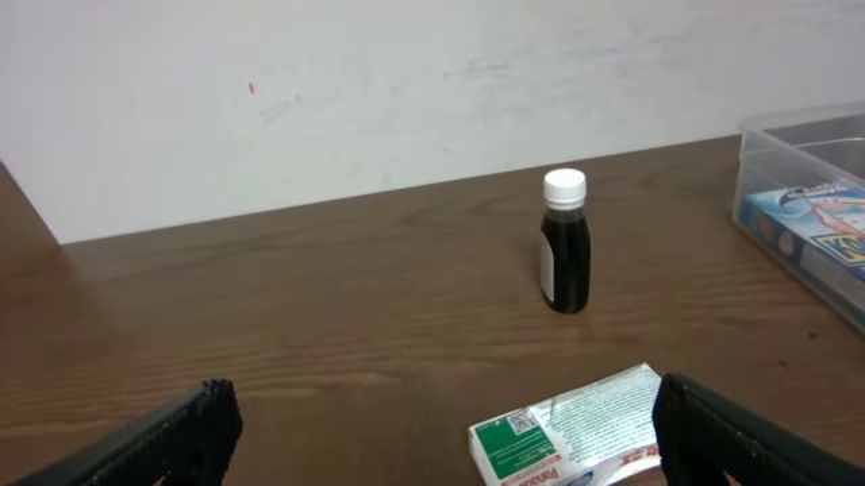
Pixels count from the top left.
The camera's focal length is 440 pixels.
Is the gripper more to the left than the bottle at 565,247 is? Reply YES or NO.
YES
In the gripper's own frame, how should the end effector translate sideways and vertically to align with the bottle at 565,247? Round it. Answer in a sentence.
Move the gripper 10 cm to the right and 7 cm down.
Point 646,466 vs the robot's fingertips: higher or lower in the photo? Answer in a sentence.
In the photo, point 646,466 appears lower than the robot's fingertips.
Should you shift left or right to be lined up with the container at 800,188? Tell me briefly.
Looks like right.
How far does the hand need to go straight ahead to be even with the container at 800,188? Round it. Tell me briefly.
Estimated 24 cm.
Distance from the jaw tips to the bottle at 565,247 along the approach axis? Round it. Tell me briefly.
Approx. 22 cm.
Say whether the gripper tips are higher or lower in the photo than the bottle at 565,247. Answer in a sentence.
In the photo, the gripper tips appear lower than the bottle at 565,247.
